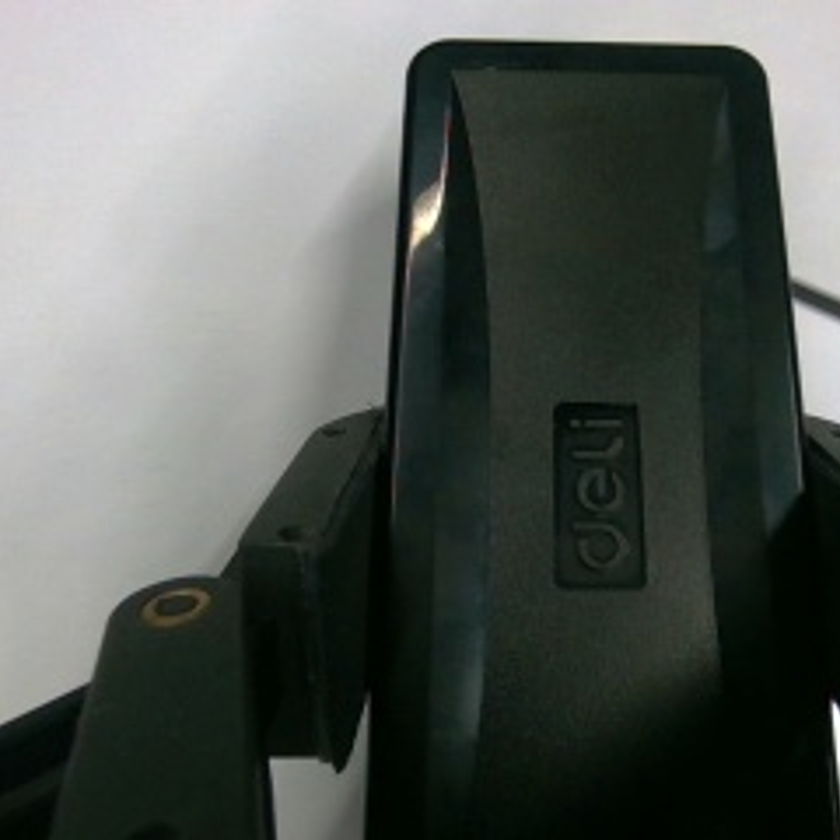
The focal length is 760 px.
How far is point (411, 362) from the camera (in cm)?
8.1
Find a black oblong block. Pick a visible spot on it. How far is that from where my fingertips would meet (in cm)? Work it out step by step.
Where the fingertips would meet: at (579, 470), depth ≈ 11.4 cm
Black oblong block: at (600, 698), depth ≈ 7.2 cm
Forward = object depth - fingertip depth = 7.2 - 11.4 = -4.2 cm
Right of the fingertips ≈ -0.1 cm
Down from the fingertips ≈ 1.9 cm
Total distance = sqrt(forward^2 + right^2 + down^2) = sqrt((-4.2)^2 + (-0.1)^2 + 1.9^2) = 4.6 cm
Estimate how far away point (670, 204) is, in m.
0.086
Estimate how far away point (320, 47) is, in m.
0.143
